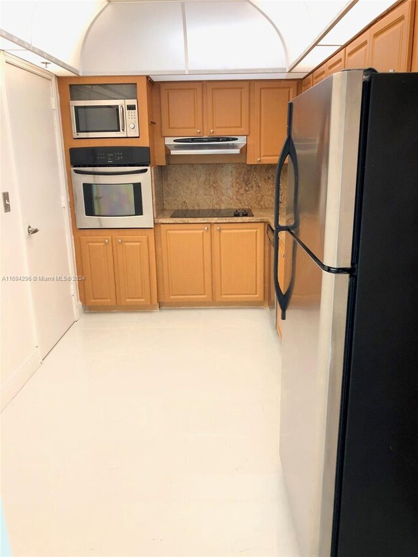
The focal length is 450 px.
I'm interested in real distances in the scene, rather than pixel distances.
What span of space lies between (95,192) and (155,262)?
829 mm

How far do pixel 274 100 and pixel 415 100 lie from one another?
3174 millimetres

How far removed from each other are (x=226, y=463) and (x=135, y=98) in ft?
9.98

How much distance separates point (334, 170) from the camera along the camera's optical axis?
1.21 meters

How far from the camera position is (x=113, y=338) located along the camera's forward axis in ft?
12.6

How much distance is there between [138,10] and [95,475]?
3424 mm

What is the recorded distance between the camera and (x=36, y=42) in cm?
289

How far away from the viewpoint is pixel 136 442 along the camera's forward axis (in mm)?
2455

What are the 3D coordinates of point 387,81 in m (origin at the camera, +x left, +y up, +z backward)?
(-0.45, 0.49, -1.14)

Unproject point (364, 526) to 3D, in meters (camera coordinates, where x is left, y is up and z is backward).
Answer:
(-0.49, -0.79, -1.45)

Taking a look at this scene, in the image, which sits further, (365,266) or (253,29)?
(253,29)

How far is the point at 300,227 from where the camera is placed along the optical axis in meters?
1.60

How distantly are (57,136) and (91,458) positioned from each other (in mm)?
2728

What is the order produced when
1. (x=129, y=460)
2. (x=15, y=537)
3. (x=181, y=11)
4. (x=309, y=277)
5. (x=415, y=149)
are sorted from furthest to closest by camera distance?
(x=181, y=11), (x=129, y=460), (x=15, y=537), (x=309, y=277), (x=415, y=149)

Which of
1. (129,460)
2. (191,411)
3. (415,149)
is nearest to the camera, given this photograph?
(415,149)

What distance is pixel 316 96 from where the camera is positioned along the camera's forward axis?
1.35 metres

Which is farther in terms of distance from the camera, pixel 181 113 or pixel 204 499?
pixel 181 113

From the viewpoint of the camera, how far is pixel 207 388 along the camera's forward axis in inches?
118

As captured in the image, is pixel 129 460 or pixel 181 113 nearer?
pixel 129 460

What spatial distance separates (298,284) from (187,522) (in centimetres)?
113

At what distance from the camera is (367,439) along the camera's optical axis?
1369mm

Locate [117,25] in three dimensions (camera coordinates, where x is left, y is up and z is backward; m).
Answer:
(0.74, 2.04, -3.68)

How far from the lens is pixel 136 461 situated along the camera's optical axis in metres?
2.30
